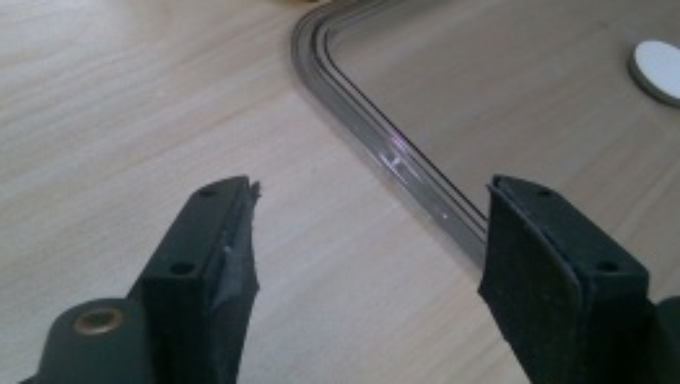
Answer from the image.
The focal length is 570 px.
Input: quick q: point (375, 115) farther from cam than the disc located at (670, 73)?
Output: no
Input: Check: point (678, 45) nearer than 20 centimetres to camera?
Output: no
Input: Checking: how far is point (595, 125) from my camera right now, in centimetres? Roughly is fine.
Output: The camera is 23 centimetres from point (595, 125).
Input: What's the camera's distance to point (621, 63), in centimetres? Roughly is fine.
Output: Somewhere near 26 centimetres.
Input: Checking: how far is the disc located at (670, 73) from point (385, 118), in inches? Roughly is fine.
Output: Just about 6 inches.
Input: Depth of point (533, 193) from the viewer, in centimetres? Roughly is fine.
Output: 9 centimetres from the camera.
